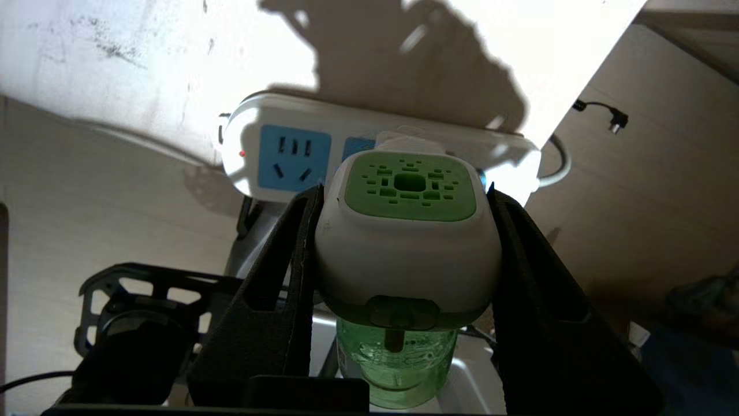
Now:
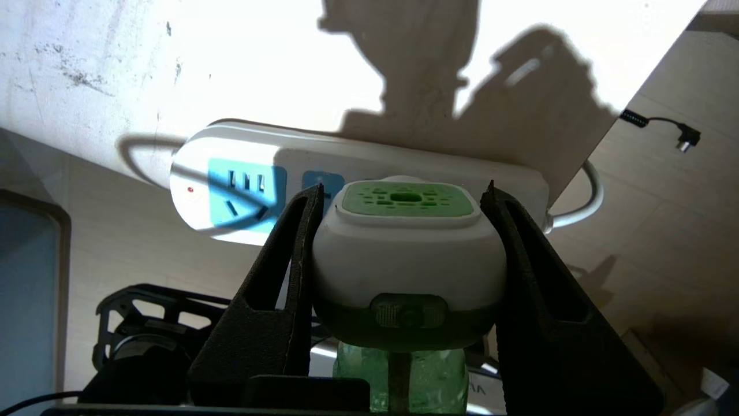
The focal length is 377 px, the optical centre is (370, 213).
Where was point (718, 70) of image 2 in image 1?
[642, 60]
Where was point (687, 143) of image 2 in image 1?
[617, 125]
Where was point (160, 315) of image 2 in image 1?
[148, 292]
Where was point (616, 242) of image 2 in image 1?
[559, 216]
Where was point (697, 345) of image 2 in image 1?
[625, 304]
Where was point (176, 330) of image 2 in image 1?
[167, 306]
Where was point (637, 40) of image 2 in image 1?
[596, 30]
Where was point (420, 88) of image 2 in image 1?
[425, 66]
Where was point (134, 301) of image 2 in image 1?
[120, 280]
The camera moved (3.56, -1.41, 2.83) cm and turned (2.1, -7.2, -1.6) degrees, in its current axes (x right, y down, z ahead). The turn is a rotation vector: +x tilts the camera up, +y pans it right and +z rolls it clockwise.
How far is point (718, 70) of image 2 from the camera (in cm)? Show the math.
Same point in image 1: (642, 60)
Lens distortion: small
Corrected for the turn = (642, 60) rotated by (-2.1, 7.2, 1.6) degrees = (721, 69)
Parallax in x = 721 − 718 = 3 px, too small to triangulate
Depth ≈ 83.6 cm
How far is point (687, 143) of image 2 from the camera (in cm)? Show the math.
Same point in image 1: (617, 125)
Lens distortion: small
Corrected for the turn = (617, 125) rotated by (-2.1, 7.2, 1.6) degrees = (691, 140)
Parallax in x = 691 − 687 = 4 px, too small to triangulate
Depth ≈ 90.5 cm
